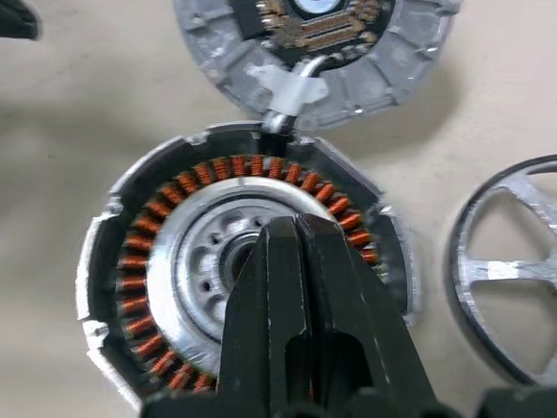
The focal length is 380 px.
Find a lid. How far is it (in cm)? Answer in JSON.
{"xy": [256, 16], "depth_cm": 12.3}
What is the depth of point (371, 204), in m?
0.119
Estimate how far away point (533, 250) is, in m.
0.145
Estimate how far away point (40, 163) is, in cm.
15.0
